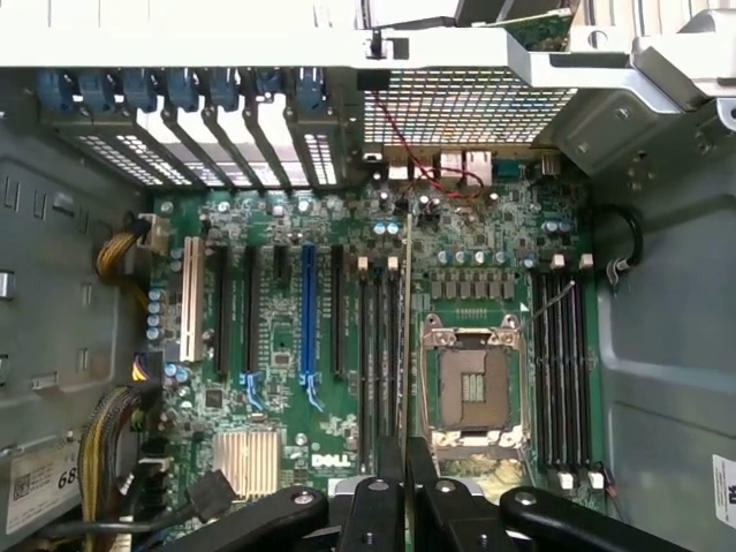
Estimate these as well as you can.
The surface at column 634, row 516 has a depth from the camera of 28.1 centimeters.
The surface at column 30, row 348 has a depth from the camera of 21.9 centimeters.
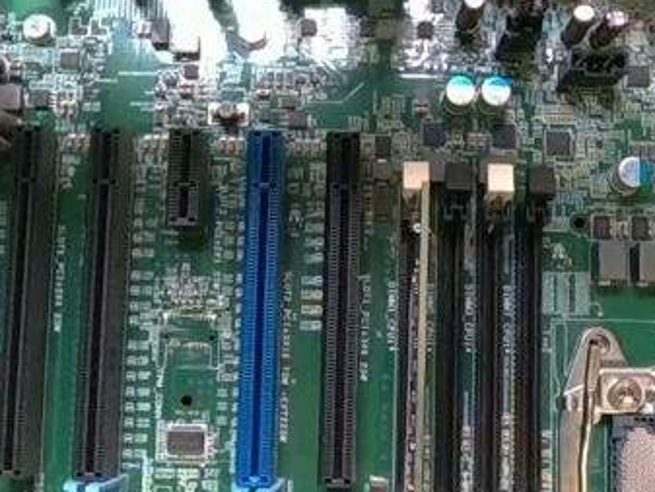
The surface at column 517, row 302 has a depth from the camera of 19.9 centimeters.
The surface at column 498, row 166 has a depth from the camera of 18.7 centimeters.
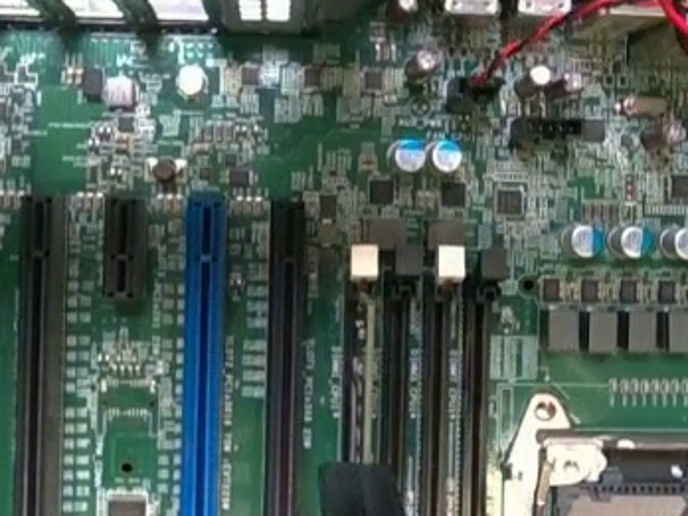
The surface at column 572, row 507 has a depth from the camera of 21.0 centimeters.
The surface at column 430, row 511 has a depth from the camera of 20.6 centimeters.
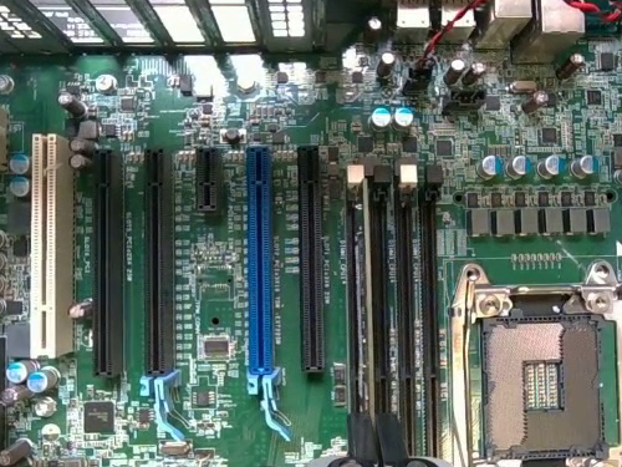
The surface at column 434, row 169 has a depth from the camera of 18.9 centimeters.
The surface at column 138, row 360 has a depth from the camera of 20.2 centimeters.
